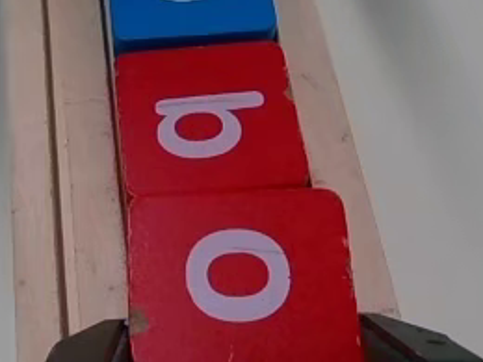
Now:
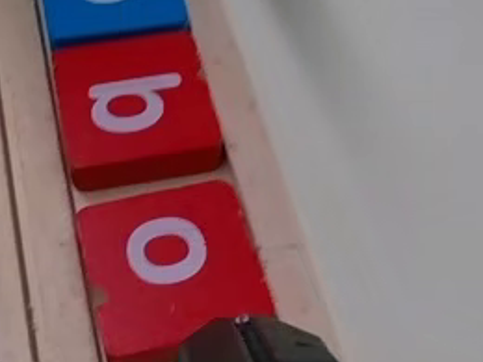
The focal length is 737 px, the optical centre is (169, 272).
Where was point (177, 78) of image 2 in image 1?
[259, 97]
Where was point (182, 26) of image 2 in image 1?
[269, 35]
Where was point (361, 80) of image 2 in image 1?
[471, 107]
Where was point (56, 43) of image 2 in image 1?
[121, 45]
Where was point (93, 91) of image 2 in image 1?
[161, 106]
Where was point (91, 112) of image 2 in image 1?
[157, 131]
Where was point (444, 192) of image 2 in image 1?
out of view
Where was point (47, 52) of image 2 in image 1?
[109, 55]
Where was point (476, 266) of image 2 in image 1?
out of view
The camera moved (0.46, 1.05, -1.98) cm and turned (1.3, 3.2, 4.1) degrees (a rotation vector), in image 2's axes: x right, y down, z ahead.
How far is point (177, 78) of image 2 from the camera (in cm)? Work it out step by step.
Match in image 1: (259, 97)
Lens distortion: small
Corrected for the turn = (259, 97) rotated by (-1.3, -3.2, -4.1) degrees = (205, 111)
Shift in y = 111 - 78 = 33 px
Pixels from centre = 111 - 272 = -161 px
Depth = (focal length * move down - pixels from centre * move ahead) / shift = (737 * 1.05 - (-161) * (-1.98)) / 33 = (773.85 - 318.78) / 33 = 455.07 / 33 = 13.8 cm
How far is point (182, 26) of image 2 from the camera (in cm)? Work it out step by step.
Match in image 1: (269, 35)
Lens distortion: small
Corrected for the turn = (269, 35) rotated by (-1.3, -3.2, -4.1) degrees = (210, 50)
Shift in x = 210 - 182 = 28 px
Pixels from centre = 210 - 169 = 41 px
Depth = (focal length * move right - pixels from centre * move ahead) / shift = (737 * 0.46 - 41 * (-1.98)) / 28 = (339.02 - (-81.18)) / 28 = 420.2 / 28 = 15.0 cm
